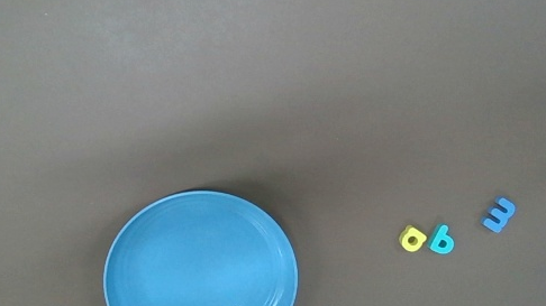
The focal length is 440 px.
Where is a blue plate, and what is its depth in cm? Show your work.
Position in the image: (200, 271)
Edge pixels: (105, 279), (297, 279)
Span in the image = 297 - 105 = 192 px
Physical span ≈ 19.6 cm
Distance from the camera = focal length · physical span / span in the image = 440 · 19.6 / 192 = 44.9 cm
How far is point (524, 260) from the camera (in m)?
0.492
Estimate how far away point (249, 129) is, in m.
0.442
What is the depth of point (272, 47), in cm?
42.8
